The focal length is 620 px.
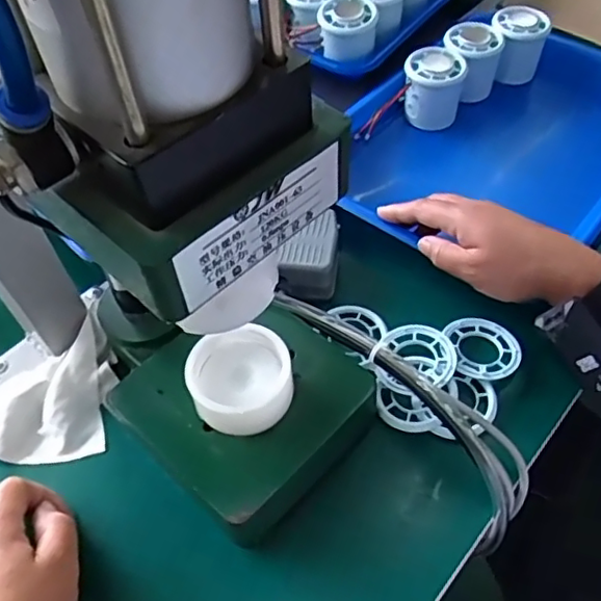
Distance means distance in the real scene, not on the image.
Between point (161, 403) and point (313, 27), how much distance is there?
1.368 feet

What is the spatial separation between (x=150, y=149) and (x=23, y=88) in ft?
0.117

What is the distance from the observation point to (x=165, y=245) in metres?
0.197

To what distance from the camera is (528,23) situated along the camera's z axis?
25.26 inches

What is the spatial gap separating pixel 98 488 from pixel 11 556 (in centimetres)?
9.1

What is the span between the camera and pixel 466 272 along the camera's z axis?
0.434 m

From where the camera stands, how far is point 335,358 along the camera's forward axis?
1.320 ft

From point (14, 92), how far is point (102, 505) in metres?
0.303

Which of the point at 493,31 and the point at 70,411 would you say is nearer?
the point at 70,411

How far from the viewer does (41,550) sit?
33.5 cm

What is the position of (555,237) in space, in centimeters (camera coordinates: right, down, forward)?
(17.6, -4.3, 42.1)

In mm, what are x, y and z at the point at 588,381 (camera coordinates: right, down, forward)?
(185, 52, 391)

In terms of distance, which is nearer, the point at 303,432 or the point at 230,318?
the point at 230,318

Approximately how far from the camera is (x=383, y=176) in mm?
718

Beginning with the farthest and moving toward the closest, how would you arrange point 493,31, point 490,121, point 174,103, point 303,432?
point 490,121 → point 493,31 → point 303,432 → point 174,103

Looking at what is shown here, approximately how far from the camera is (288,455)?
1.203 feet

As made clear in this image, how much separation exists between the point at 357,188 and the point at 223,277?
538 millimetres

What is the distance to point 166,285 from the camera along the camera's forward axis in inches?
8.09

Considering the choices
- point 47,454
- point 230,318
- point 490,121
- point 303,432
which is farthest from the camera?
point 490,121

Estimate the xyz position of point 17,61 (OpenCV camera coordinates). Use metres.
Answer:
(-0.073, -0.062, 0.167)

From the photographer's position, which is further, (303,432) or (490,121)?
(490,121)

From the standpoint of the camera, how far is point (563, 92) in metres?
0.666

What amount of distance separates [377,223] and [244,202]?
304mm
